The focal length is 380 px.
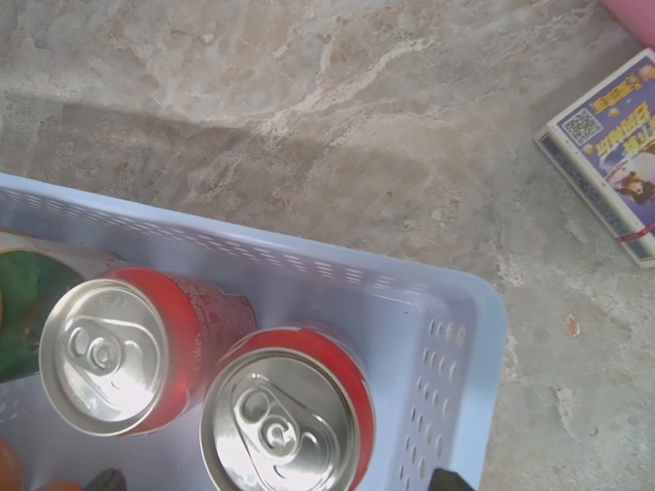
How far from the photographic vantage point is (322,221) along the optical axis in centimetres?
24.8

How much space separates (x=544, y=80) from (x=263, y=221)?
184 millimetres

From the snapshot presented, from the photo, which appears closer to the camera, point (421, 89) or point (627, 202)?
point (627, 202)

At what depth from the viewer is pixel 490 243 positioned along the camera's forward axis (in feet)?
0.780

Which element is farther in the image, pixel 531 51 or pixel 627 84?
pixel 531 51

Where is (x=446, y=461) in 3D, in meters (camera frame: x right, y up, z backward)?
(0.046, -0.080, -0.153)

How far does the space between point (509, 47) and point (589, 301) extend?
5.73 inches

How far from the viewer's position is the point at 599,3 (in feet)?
0.823

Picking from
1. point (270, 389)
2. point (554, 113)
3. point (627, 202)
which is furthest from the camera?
point (554, 113)

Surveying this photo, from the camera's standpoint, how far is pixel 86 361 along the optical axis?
13.0 cm

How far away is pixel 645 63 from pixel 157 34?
299mm

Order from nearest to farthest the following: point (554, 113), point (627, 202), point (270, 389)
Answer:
point (270, 389) → point (627, 202) → point (554, 113)

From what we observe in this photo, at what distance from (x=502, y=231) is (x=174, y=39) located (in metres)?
0.255

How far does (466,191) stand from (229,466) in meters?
0.194

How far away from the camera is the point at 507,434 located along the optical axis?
0.224 m

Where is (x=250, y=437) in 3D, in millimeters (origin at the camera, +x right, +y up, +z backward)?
(-27, -62, -123)

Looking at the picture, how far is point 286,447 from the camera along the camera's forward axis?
0.122m

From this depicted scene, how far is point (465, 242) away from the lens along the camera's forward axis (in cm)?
23.9

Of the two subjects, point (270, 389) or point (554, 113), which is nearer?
point (270, 389)

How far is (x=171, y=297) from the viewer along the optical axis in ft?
0.465

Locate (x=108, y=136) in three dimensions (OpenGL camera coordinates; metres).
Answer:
(-0.166, 0.076, -0.268)

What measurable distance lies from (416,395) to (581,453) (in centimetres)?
9.4

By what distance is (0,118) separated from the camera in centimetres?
27.8
